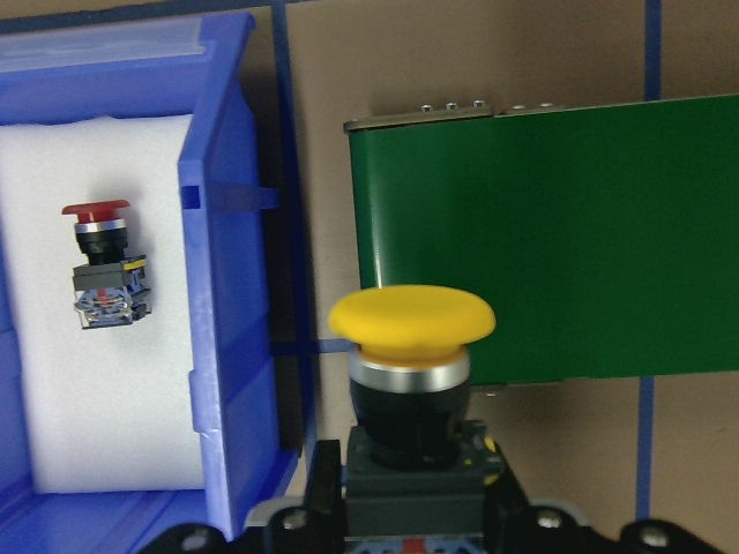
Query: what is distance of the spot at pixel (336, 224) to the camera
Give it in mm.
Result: It's about 374 millimeters away.
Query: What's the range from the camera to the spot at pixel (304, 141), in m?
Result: Roughly 0.37 meters from the viewpoint.
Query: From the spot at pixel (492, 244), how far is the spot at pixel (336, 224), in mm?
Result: It comes to 119 millimeters.
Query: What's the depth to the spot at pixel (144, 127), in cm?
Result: The camera is 35 centimeters from the spot at pixel (144, 127).
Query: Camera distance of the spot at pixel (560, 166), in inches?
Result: Roughly 12 inches.
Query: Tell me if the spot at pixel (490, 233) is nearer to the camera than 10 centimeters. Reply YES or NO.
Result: NO
